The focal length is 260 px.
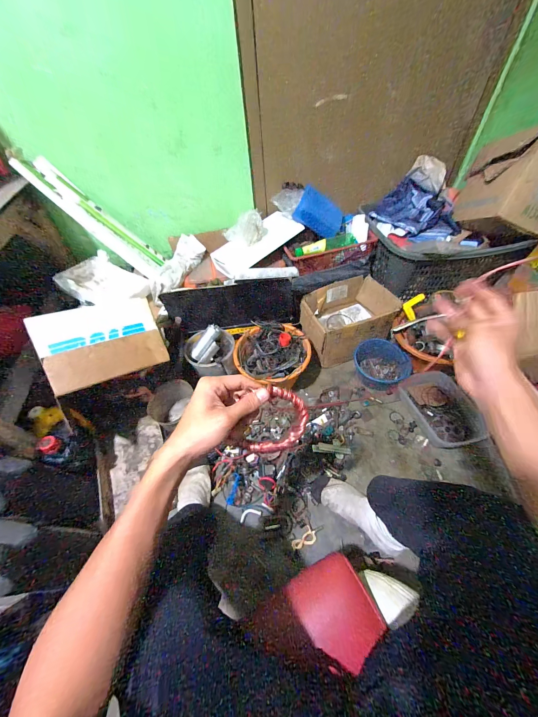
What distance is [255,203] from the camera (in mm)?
1010

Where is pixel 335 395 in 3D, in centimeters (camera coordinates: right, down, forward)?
(23.5, 13.1, 93.1)

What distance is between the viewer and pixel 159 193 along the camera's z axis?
91.8cm

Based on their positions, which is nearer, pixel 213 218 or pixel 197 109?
pixel 197 109

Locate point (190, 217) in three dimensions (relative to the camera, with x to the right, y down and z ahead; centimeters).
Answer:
(-30.2, -54.6, 101.0)

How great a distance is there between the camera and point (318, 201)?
0.955 meters

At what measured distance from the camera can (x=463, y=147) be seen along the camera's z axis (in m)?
1.015

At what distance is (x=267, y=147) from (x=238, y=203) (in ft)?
0.660

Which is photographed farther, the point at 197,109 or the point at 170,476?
the point at 197,109

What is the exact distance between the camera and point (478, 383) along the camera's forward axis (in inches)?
12.38

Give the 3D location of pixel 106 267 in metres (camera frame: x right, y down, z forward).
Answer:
(-0.585, -0.329, 0.942)

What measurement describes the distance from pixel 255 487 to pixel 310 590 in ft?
1.028

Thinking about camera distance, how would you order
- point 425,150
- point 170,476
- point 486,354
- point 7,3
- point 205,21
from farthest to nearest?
point 425,150 → point 205,21 → point 7,3 → point 486,354 → point 170,476

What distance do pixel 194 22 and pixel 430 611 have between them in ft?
4.279

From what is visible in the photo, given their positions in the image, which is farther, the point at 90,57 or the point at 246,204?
the point at 246,204

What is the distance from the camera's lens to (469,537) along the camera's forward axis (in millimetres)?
366

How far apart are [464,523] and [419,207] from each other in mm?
1102

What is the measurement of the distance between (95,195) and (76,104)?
0.719ft

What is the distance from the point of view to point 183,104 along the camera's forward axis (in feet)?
2.508

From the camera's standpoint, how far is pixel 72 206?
2.553 feet

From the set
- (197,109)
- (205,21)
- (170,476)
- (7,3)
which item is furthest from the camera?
(197,109)

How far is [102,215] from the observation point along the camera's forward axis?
2.770ft

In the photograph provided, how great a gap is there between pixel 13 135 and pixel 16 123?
0.112 feet
